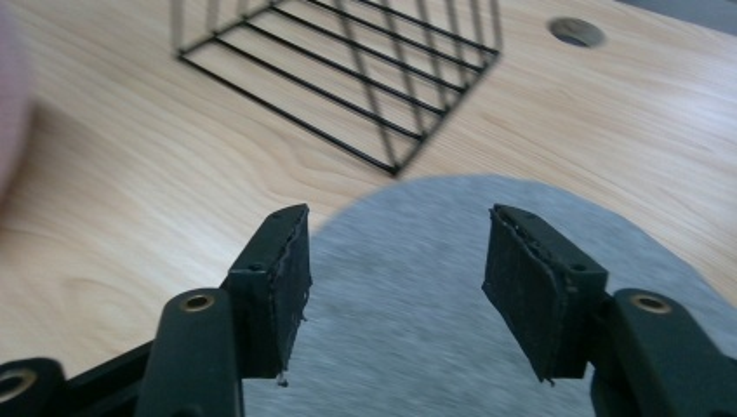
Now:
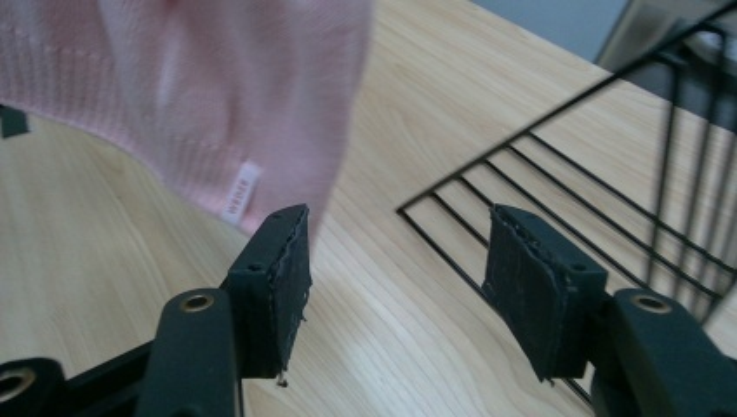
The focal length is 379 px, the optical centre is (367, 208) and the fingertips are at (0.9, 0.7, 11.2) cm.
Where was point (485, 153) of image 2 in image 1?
[272, 3]
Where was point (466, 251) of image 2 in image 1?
[254, 78]
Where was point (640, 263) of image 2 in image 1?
[427, 62]
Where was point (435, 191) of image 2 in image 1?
[220, 39]
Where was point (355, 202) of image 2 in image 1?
[117, 53]
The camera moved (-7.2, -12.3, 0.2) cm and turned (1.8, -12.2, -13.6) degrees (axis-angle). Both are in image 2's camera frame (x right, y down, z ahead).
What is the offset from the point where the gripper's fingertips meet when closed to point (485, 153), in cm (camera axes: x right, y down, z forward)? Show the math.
In image 1: (272, 3)
Lens distortion: small
With the camera's turn undone = (272, 3) rotated by (-1.8, 12.2, 13.6) degrees = (402, 15)
Disparity in y = 15 - 153 = -138 px
Pixels from centre = 15 - 208 = -193 px
Depth = (focal length · move down - pixels from centre · move ahead) / disparity = (379 · (-12.3) - (-193) · 0.2) / (-138) = (-4661.7 - (-38.6)) / (-138) = -4623.1 / (-138) = 33.5 cm
Right of the camera = (x - centre x) · depth / focal length = (485 - 367) · 33.5 / 379 = 10.4 cm
Down from the camera = (y - centre y) · depth / focal length = (153 - 208) · 33.5 / 379 = -4.9 cm
Offset = (right, down, depth) - fingertips = (10.4, -4.9, 33.5) - (0.9, 0.7, 11.2) = (9.5, -5.6, 22.3) cm
Between the fingers? no
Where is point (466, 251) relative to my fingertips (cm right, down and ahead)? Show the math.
In image 1: (254, 78)
Lens distortion: small
With the camera's turn undone = (254, 78) rotated by (-1.8, 12.2, 13.6) degrees = (368, 82)
Disparity in y = 82 - 251 = -169 px
Pixels from centre = 82 - 208 = -126 px
Depth = (focal length · move down - pixels from centre · move ahead) / disparity = (379 · (-12.3) - (-126) · 0.2) / (-169) = (-4661.7 - (-25.2)) / (-169) = -4636.5 / (-169) = 27.4 cm
Right of the camera = (x - centre x) · depth / focal length = (466 - 367) · 27.4 / 379 = 7.2 cm
Down from the camera = (y - centre y) · depth / focal length = (251 - 208) · 27.4 / 379 = 3.1 cm
Offset = (right, down, depth) - fingertips = (7.2, 3.1, 27.4) - (0.9, 0.7, 11.2) = (6.3, 2.4, 16.2) cm
Between the fingers? no
